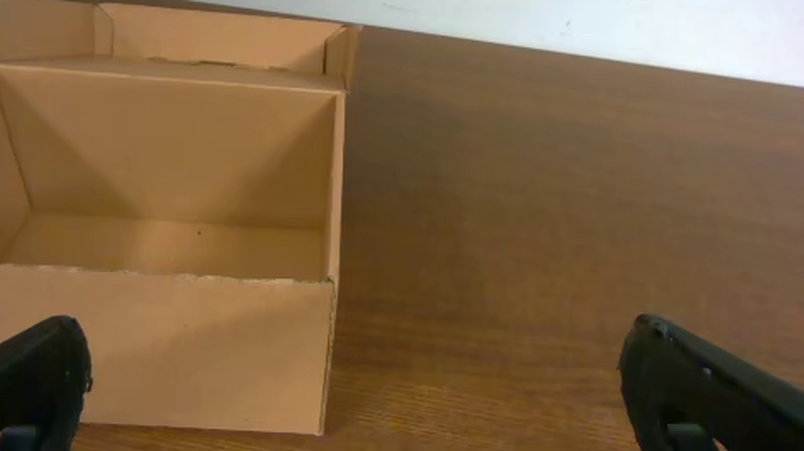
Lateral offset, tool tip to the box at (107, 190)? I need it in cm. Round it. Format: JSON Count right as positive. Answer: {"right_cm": -15}
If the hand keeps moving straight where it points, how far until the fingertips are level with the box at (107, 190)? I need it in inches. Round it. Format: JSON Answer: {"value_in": 8}
